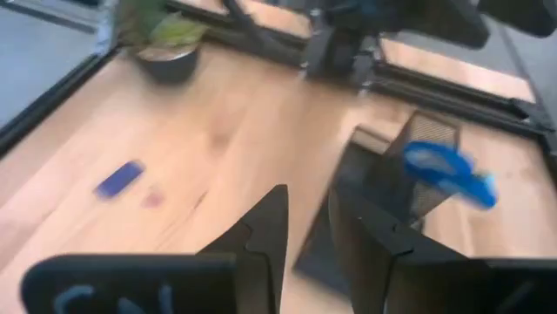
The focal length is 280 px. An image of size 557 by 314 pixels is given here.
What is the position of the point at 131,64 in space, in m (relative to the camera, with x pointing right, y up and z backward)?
(-0.225, 0.141, -0.432)

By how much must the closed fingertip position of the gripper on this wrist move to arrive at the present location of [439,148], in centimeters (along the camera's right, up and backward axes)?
(13.1, 2.5, -13.8)

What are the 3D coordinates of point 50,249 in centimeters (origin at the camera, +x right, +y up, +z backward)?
(-21.9, -9.1, -26.9)

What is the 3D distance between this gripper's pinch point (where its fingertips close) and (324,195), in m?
0.251

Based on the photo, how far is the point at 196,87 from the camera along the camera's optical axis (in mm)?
425

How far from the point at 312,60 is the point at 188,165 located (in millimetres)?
257

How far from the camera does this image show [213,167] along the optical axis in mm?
351

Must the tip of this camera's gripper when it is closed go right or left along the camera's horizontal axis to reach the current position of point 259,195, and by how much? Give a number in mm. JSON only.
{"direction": "left", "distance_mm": 32}

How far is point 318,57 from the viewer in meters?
0.443

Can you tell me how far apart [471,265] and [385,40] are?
2.074 ft

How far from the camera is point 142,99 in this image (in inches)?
15.56

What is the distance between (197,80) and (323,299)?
0.345 m

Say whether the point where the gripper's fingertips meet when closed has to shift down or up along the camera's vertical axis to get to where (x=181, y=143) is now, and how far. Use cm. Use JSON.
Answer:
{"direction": "up", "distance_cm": 3.4}

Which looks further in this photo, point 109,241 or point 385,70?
point 385,70

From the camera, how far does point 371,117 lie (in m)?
0.449

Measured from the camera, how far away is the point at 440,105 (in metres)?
0.480

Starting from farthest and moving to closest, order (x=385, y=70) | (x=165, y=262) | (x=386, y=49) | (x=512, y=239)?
1. (x=386, y=49)
2. (x=385, y=70)
3. (x=512, y=239)
4. (x=165, y=262)

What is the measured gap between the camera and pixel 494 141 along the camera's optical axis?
46.3 centimetres

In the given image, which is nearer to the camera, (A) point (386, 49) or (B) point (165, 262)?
(B) point (165, 262)

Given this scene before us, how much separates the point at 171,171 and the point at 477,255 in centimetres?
38.3

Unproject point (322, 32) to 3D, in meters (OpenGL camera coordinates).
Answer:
(0.066, 0.182, -0.417)

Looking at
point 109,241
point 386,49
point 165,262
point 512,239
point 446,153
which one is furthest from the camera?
point 386,49

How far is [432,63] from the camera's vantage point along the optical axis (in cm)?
55.4

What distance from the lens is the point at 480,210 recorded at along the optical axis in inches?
14.86

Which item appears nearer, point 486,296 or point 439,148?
point 486,296

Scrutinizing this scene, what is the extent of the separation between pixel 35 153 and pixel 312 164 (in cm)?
33.3

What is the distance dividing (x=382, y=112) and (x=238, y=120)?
236mm
